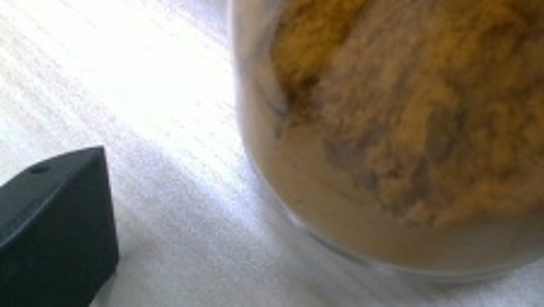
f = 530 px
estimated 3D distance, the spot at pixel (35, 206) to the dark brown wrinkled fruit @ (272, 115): dark brown wrinkled fruit not visible
